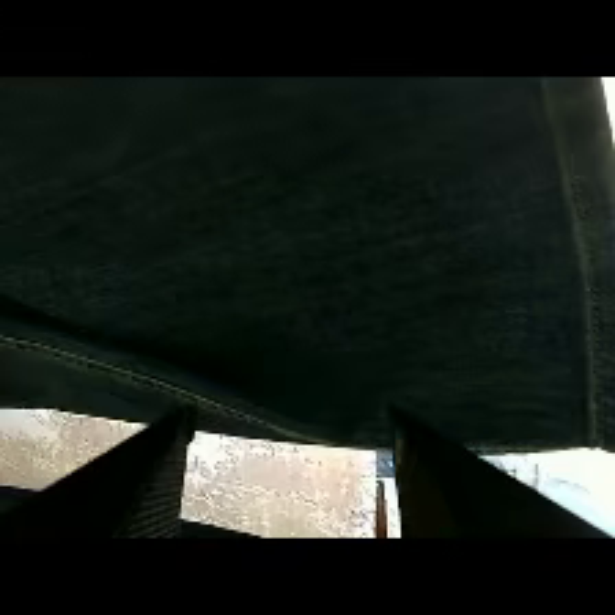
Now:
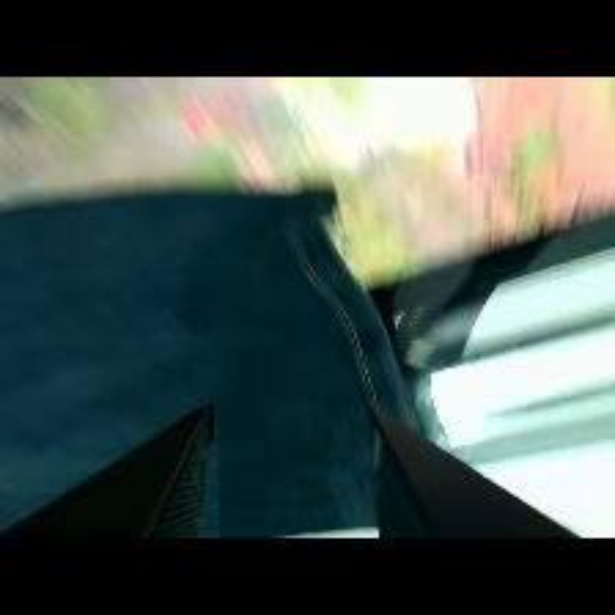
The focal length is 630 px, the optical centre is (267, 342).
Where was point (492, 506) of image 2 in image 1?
on the gripper
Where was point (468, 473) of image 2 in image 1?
on the gripper
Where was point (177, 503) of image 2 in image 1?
on the gripper
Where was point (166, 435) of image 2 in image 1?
on the gripper
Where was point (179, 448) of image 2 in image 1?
on the gripper
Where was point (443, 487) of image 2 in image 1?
on the gripper
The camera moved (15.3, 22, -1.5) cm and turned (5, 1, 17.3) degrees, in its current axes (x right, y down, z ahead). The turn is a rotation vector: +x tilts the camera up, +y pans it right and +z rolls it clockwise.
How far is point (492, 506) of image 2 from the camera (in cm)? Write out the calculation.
In image 1: it moves with the camera, so can't triangulate
Depth ≈ 11.0 cm
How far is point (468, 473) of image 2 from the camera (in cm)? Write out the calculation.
In image 1: it moves with the camera, so can't triangulate
Depth ≈ 12.4 cm
